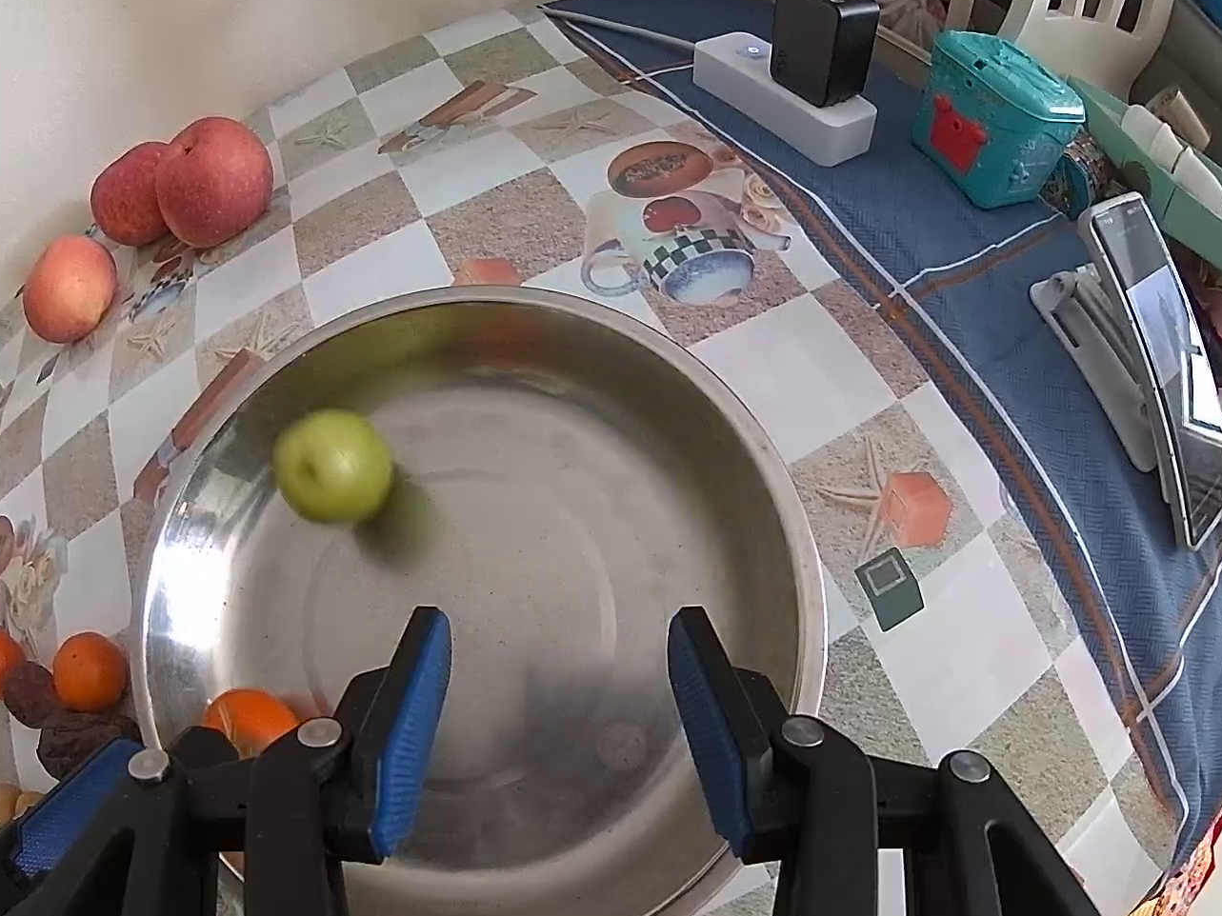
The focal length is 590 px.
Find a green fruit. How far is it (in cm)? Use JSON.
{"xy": [331, 465], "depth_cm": 18.3}
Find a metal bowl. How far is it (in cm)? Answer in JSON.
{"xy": [586, 486], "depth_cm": 20.2}
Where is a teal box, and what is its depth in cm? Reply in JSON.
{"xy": [998, 116], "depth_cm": 18.9}
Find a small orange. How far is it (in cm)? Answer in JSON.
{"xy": [89, 662], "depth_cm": 17.4}
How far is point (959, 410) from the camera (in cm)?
19.1
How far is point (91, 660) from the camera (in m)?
0.175
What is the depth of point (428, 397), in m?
0.220
